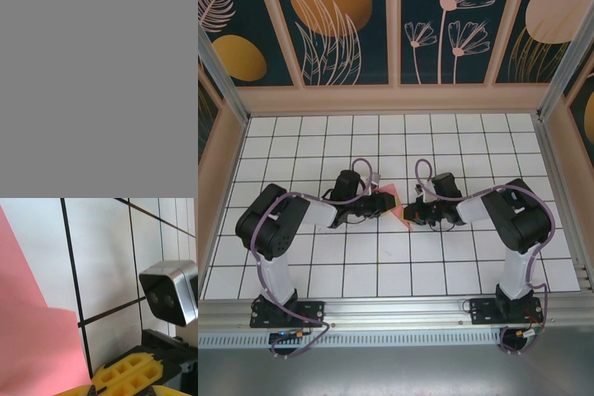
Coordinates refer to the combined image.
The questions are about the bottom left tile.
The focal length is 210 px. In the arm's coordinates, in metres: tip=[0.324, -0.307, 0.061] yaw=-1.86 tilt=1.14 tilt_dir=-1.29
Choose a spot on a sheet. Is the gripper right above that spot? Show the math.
Sheet: pixel (6, 329)
Going straight down, the gripper lands at: (44, 381)
Error right in the picture ~ -0.024 m
Error up in the picture ~ 0.031 m
Picture right, in the arm's axes = (cos(yaw), sin(yaw)) = (cos(-1.86), sin(-1.86)) = (-0.285, -0.958)
Picture up, in the arm's axes = (-sin(yaw), cos(yaw)) = (0.958, -0.285)
Move = error right * picture right + error up * picture up = -0.024 * (-0.285, -0.958) + 0.031 * (0.958, -0.285) = (0.037, 0.014) m
New position = tip + move = (0.324, -0.307) + (0.037, 0.014) = (0.361, -0.293) m
Distance to move = sqrt(0.037**2 + 0.014**2) = 0.040 m
Lined up (within 0.02 m)? 0.040 >= 0.02, so no
